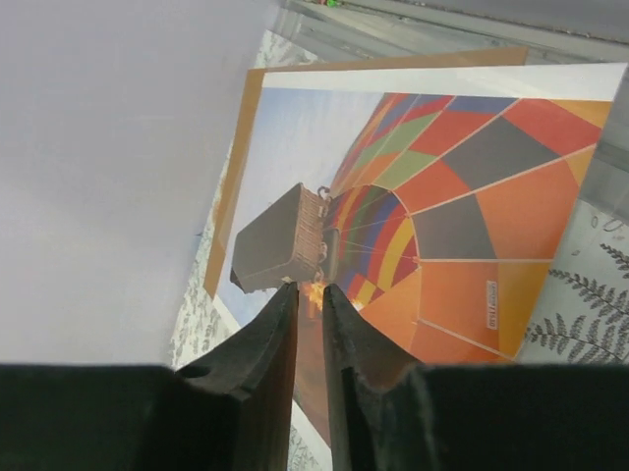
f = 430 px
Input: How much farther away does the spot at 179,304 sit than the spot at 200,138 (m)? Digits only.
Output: 0.134
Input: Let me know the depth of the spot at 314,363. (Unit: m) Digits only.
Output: 0.352
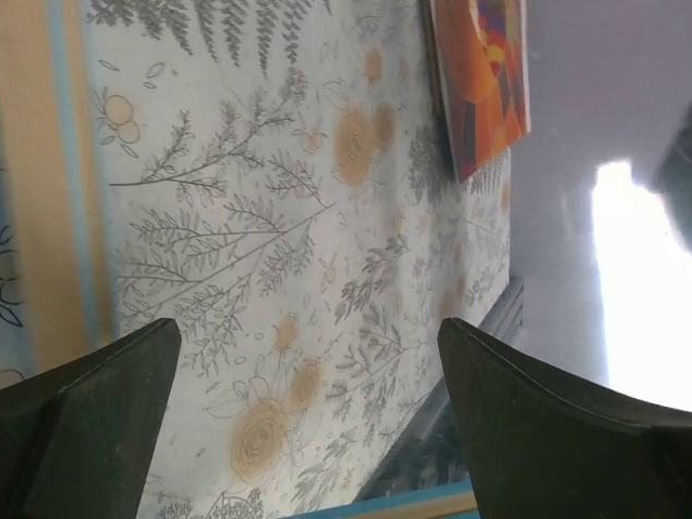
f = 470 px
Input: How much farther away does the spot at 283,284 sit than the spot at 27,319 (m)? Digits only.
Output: 0.103
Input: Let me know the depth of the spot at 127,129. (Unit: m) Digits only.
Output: 0.155
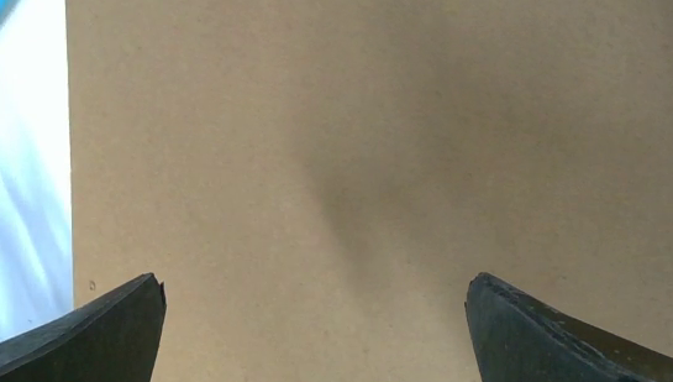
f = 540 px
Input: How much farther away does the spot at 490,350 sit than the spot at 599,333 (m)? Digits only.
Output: 0.030
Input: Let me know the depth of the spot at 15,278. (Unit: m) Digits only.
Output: 0.439
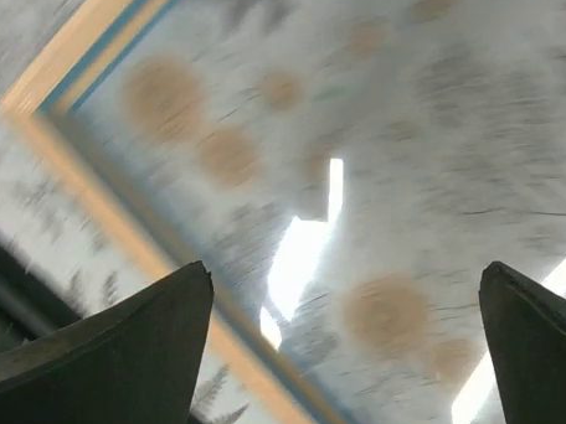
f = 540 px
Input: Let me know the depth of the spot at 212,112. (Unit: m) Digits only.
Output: 0.254
